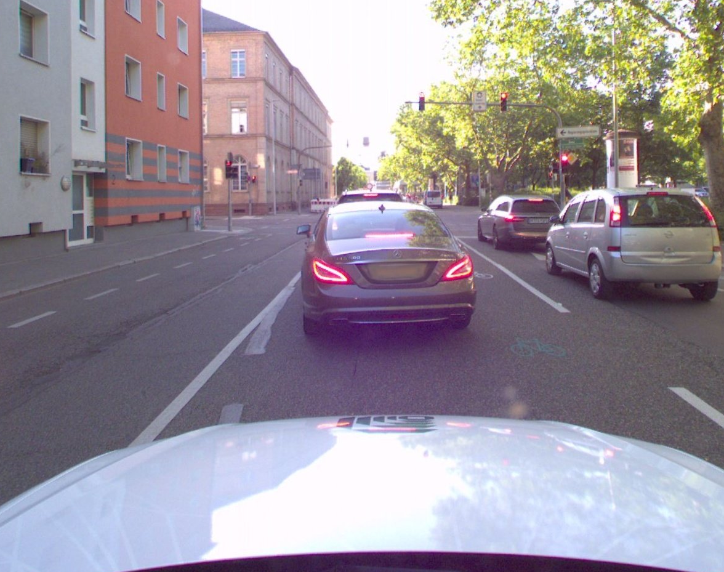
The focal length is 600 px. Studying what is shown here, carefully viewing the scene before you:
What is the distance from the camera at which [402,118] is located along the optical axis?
6805 cm

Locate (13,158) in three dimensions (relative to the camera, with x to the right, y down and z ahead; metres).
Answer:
(-8.00, -2.93, 13.60)

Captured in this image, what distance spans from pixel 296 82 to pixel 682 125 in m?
45.5

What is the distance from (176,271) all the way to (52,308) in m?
3.94

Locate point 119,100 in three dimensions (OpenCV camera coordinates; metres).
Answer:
(-7.84, -5.91, 18.70)

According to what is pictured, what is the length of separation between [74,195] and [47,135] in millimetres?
2465

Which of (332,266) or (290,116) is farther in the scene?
(290,116)

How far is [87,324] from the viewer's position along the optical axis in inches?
308

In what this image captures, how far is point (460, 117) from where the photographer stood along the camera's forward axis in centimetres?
4570

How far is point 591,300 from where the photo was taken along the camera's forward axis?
8.42m

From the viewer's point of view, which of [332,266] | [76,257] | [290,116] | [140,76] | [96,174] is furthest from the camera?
[290,116]

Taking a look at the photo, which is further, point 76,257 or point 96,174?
point 96,174

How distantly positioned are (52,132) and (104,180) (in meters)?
3.23

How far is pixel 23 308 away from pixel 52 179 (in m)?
7.44

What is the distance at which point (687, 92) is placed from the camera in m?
15.4

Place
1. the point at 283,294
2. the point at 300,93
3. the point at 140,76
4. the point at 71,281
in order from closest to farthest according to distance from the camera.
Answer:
the point at 283,294 < the point at 71,281 < the point at 140,76 < the point at 300,93

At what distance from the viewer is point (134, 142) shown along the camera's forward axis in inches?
809

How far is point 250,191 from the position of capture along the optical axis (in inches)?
1738

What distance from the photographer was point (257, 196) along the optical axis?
44371mm

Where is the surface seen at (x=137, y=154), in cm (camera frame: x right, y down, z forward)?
(-789, -460, 2065)

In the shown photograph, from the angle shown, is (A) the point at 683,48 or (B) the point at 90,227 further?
(B) the point at 90,227

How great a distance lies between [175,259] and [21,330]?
26.6 feet

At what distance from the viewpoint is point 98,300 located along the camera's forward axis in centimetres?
953
